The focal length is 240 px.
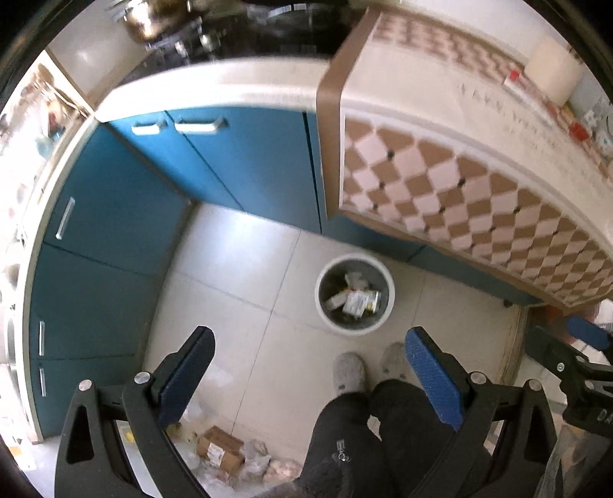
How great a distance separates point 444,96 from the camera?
0.212 metres

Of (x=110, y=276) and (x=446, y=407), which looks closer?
(x=446, y=407)

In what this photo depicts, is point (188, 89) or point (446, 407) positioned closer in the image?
point (446, 407)

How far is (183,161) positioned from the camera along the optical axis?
0.619 m

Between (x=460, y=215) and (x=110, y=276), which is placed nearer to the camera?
(x=460, y=215)

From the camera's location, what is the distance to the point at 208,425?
2.986 ft

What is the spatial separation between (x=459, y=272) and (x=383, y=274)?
316 millimetres

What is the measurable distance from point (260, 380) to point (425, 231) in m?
0.912

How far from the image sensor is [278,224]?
1106 mm

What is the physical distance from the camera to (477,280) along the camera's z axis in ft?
2.432

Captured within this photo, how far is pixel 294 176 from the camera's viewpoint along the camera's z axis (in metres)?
0.524

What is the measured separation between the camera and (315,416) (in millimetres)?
887

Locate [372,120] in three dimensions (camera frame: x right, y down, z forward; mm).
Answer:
(84, -183, 261)

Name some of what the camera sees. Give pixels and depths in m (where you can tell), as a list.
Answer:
- pale tiled floor [229, 276]: 1.075 m
- trash bin [355, 295]: 0.819 m
- small brown cardboard box [220, 453]
- brown-and-white checkered cloth [459, 199]: 0.320 m

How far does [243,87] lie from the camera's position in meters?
0.266

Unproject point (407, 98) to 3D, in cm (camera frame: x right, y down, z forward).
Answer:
(11.8, -19.3, 21.4)

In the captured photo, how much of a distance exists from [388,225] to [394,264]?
52.1 centimetres

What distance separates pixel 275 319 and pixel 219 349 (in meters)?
0.319
